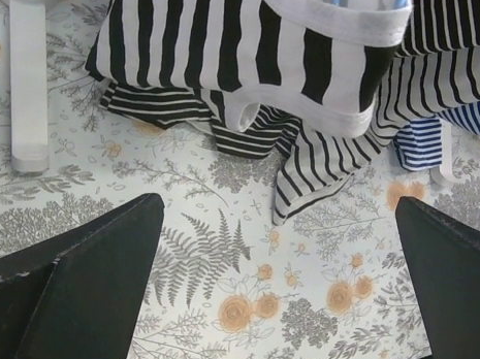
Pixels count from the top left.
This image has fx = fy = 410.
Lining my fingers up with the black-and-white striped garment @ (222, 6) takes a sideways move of 1.4 inches to the left.
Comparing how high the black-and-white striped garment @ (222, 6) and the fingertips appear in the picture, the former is higher.
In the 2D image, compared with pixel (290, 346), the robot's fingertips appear higher.
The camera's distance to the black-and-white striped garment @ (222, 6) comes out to 9.4 inches.
